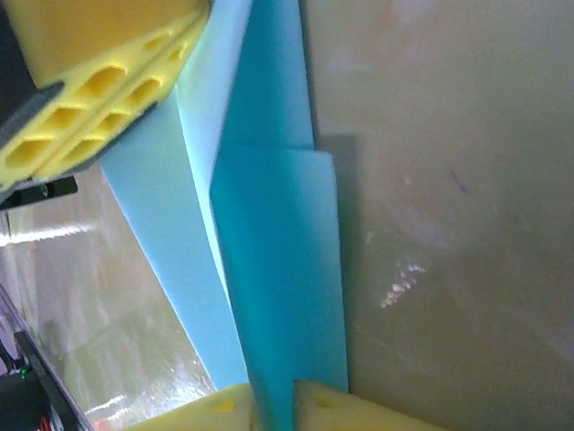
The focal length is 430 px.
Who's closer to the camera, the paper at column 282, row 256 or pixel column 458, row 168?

pixel column 458, row 168

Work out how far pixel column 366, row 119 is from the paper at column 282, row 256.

3.3cm

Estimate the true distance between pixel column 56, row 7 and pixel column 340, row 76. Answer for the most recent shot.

4.9cm

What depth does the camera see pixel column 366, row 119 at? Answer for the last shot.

7.2cm

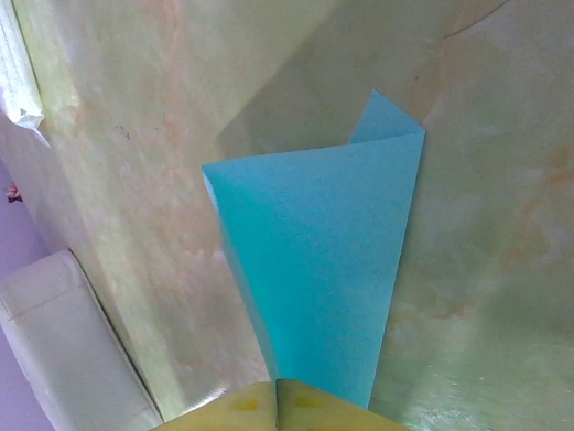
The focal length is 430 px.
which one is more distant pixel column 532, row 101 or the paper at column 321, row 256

the paper at column 321, row 256

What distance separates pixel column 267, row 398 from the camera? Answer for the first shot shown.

9.5cm

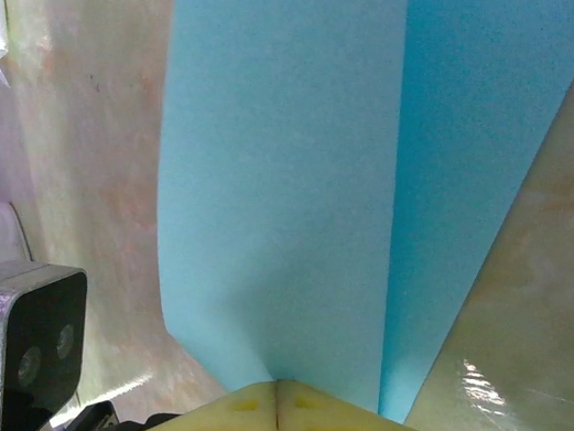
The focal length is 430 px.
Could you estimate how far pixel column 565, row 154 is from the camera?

6.9cm

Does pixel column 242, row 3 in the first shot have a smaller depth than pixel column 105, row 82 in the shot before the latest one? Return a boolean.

true

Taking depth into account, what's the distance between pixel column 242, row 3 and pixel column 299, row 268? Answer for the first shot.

5.2cm

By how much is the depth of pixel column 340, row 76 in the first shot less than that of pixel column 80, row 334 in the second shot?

37.6cm

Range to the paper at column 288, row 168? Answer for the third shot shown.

10.3cm

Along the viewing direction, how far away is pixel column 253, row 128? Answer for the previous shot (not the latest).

13.7cm

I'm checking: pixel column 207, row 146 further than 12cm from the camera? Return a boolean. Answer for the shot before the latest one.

true

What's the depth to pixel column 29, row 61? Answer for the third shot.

26.9cm

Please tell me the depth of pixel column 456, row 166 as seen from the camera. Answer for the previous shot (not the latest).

9.1cm

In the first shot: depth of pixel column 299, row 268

8.7cm

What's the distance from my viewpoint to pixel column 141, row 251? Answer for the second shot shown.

28.0cm

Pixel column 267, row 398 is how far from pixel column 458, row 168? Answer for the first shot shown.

6.5cm

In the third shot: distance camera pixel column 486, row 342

8.6cm

